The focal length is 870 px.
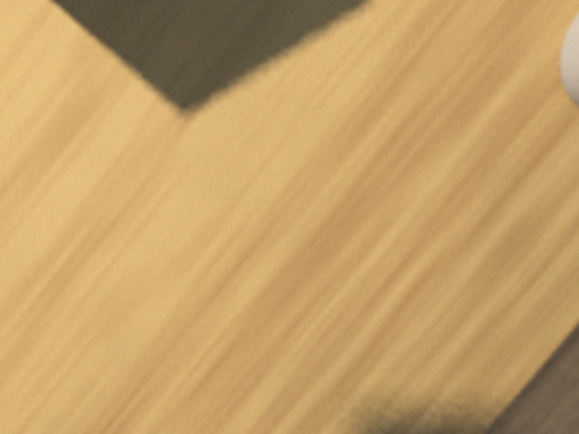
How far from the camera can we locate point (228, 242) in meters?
0.27

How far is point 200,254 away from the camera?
26.2cm

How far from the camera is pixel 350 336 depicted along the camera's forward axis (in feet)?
0.96

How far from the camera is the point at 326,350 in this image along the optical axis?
0.950 feet
